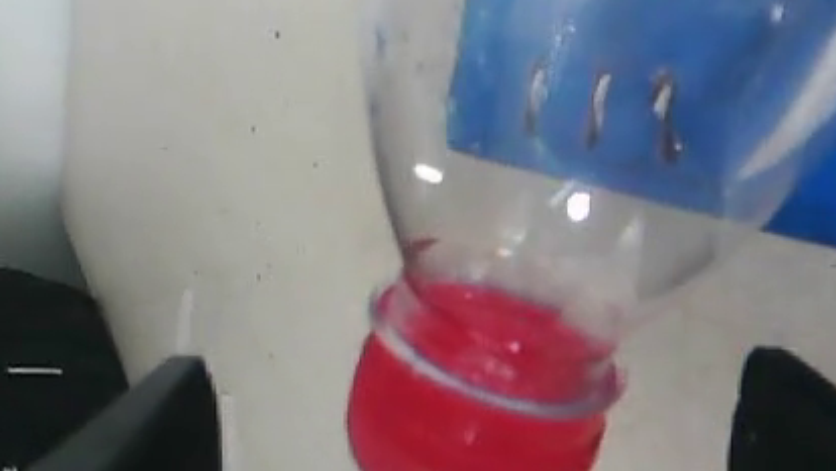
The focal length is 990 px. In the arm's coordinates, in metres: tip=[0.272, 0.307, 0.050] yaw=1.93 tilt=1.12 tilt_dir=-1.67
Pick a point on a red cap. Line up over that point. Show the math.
Red cap: pixel (463, 453)
Going straight down, the gripper lands at: (467, 423)
Offset right in the image ~ 0.009 m
Offset up in the image ~ -0.001 m
Image right, in the arm's axes = (cos(yaw), sin(yaw)) = (cos(1.93), sin(1.93)) = (-0.352, 0.936)
Image up, in the arm's axes = (-sin(yaw), cos(yaw)) = (-0.936, -0.352)
Move = offset right * image right + offset up * image up = 0.009 * (-0.352, 0.936) + (-0.001) * (-0.936, -0.352) = (-0.002, 0.009) m
Target = tip + move = (0.272, 0.307) + (-0.002, 0.009) = (0.270, 0.316) m
Distance to move = sqrt((-0.002)**2 + 0.009**2) = 0.009 m
Lined up to begin with (within 0.02 m)? 0.009 < 0.02, so yes
